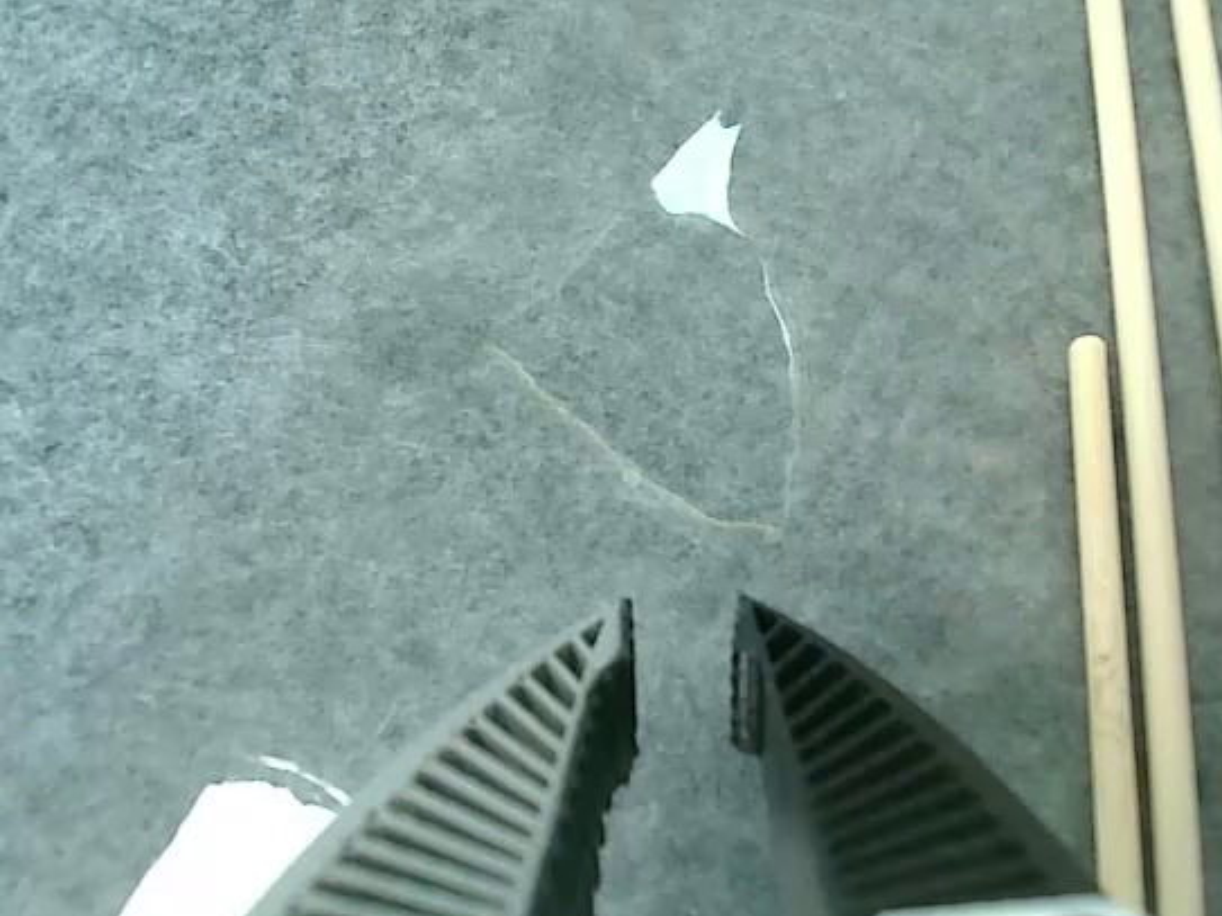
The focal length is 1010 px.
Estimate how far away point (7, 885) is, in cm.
14.9
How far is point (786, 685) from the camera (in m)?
0.115
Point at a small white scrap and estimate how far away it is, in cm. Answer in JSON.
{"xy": [692, 183], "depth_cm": 17.8}
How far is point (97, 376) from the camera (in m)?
0.171
